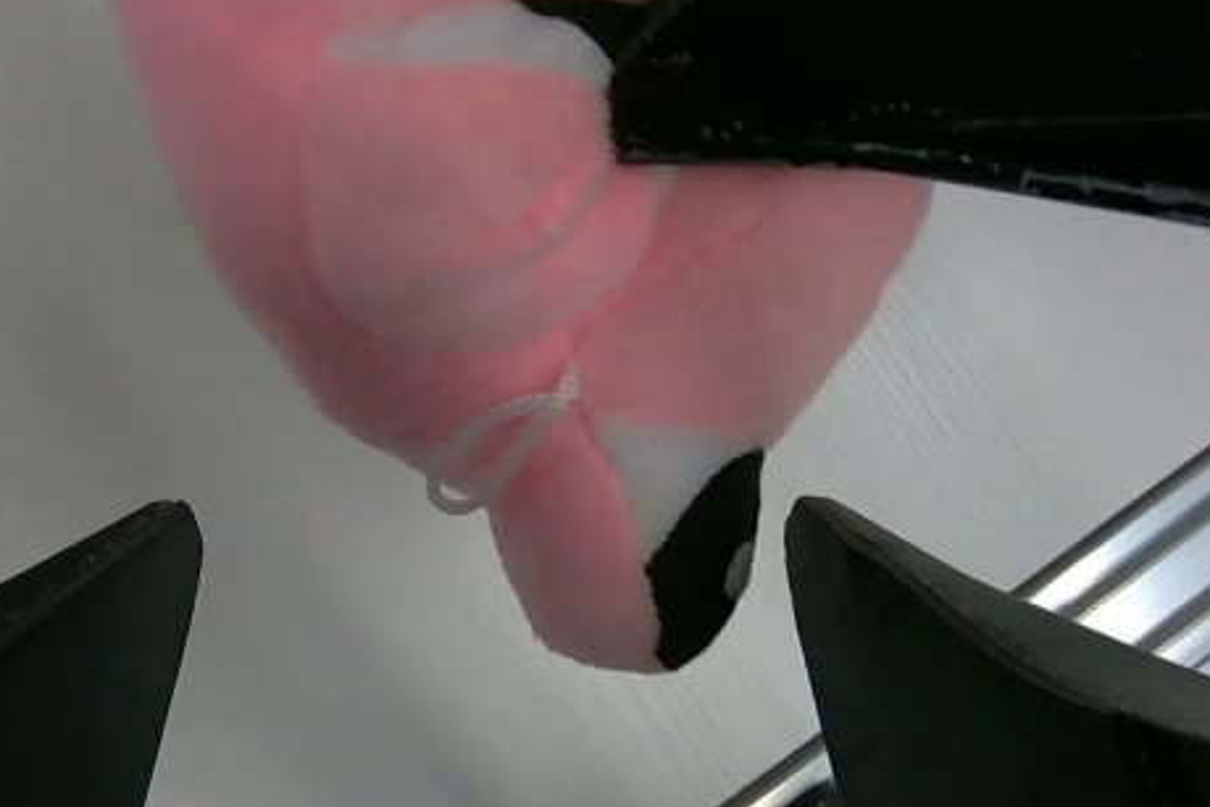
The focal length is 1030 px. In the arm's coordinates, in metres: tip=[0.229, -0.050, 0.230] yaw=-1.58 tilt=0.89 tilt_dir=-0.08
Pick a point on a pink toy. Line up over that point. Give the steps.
Pink toy: at (582, 335)
Spot straight below the gripper: (488, 528)
Gap right in the picture ≈ 0.009 m
Gap up in the picture ≈ 0.025 m
Picture right, in the arm's axes = (cos(yaw), sin(yaw)) = (cos(-1.58), sin(-1.58)) = (-0.009, -1.000)
Picture up, in the arm's axes = (-sin(yaw), cos(yaw)) = (1.000, -0.009)
Move = gap right × picture right + gap up × picture up = 0.009 × (-0.009, -1.000) + 0.025 × (1.000, -0.009) = (0.025, -0.009) m
Target = tip + move = (0.229, -0.050) + (0.025, -0.009) = (0.254, -0.059) m
Distance to move = √(0.025² + (-0.009)²) = 0.027 m
Lined up to begin with (within 0.02 m)? 0.027 ≥ 0.02, so no
